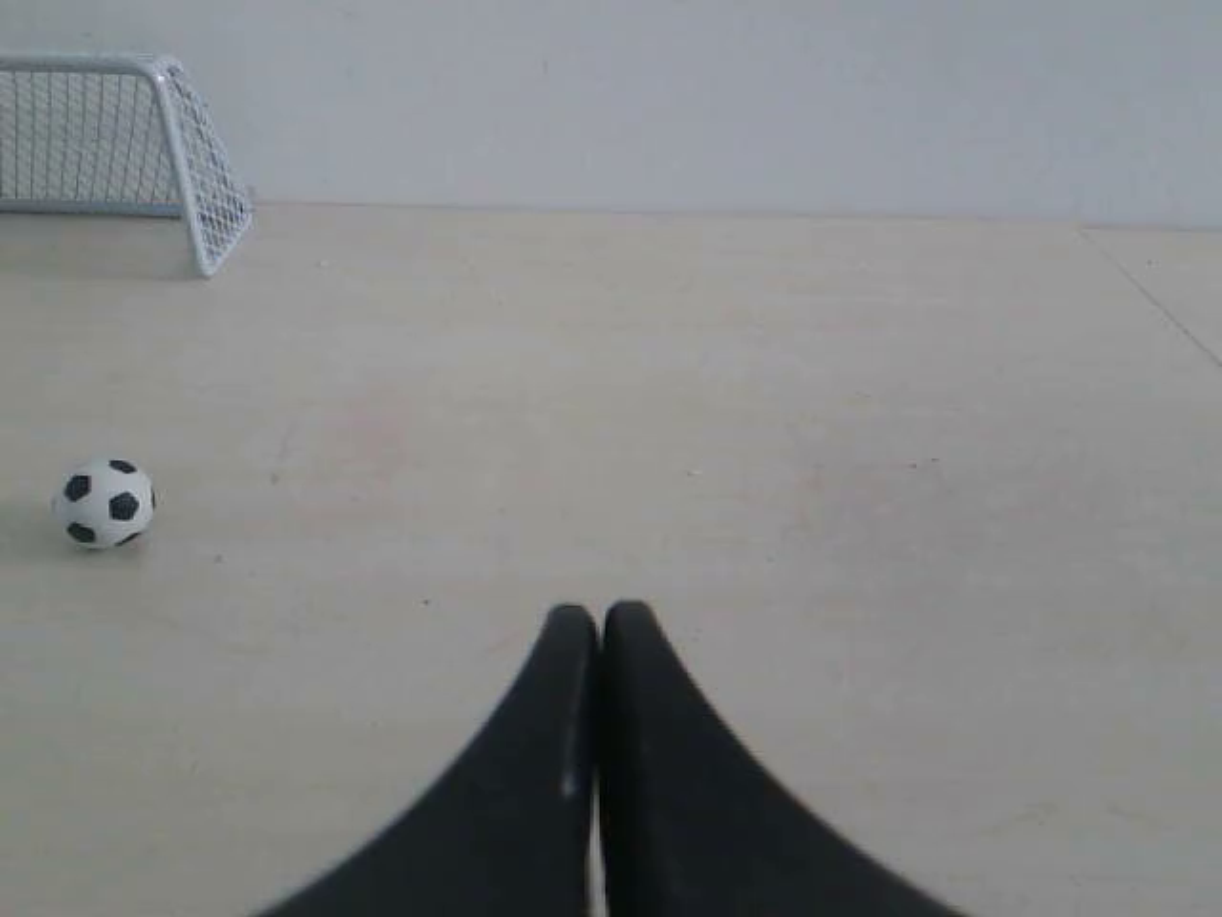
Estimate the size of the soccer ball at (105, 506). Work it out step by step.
Physical size ≈ 3.5 cm
Edges: (105, 459), (105, 549)
Size in the image = 549 - 459 = 90 px
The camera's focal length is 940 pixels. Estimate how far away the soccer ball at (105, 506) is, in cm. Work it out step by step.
Depth = focal length × physical size / size in the image = 940 × 3.5 / 90 = 36.6 cm
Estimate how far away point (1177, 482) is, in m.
0.438
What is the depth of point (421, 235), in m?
0.630
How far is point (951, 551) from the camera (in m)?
0.395
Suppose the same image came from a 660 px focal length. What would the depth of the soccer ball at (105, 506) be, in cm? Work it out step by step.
Depth = focal length × physical size / size in the image = 660 × 3.5 / 90 = 25.7 cm
